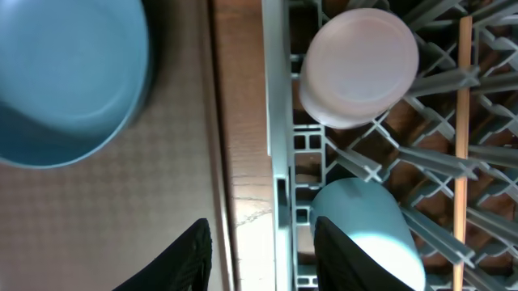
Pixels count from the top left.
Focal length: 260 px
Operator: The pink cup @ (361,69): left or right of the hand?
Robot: Right
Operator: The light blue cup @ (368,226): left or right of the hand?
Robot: Right
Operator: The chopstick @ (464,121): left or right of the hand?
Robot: Right
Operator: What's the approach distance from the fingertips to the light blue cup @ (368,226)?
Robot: 5.5 centimetres
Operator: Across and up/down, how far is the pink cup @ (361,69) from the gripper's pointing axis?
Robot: 5.5 centimetres to the right, then 5.0 centimetres up
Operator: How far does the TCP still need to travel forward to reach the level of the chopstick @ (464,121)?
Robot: 12.8 centimetres
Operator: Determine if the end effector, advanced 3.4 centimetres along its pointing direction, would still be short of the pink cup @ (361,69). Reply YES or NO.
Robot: YES
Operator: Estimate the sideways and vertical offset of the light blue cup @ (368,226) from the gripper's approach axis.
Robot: 6.9 centimetres to the right, then 4.3 centimetres down
